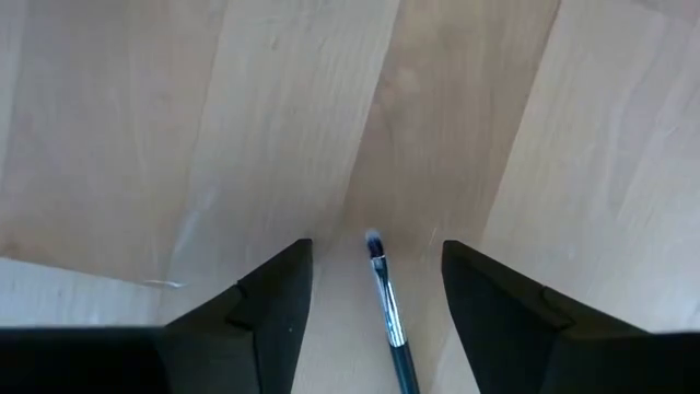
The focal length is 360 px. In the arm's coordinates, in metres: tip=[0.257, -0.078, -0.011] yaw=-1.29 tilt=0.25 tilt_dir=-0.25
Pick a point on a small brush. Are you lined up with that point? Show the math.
Small brush: pixel (399, 348)
Spot straight below the gripper: (379, 250)
Offset right in the picture ≈ 0.007 m
Offset up in the picture ≈ -0.034 m
Picture right, in the arm's axes = (cos(yaw), sin(yaw)) = (cos(-1.29), sin(-1.29)) = (0.277, -0.961)
Picture up, in the arm's axes = (-sin(yaw), cos(yaw)) = (0.961, 0.277)
Move = offset right × picture right + offset up × picture up = 0.007 × (0.277, -0.961) + (-0.034) × (0.961, 0.277) = (-0.031, -0.016) m
Target = tip + move = (0.257, -0.078) + (-0.031, -0.016) = (0.226, -0.094) m
Length of the move = √((-0.031)² + (-0.016)²) = 0.035 m
Lined up (within 0.02 m)? 0.035 ≥ 0.02, so no
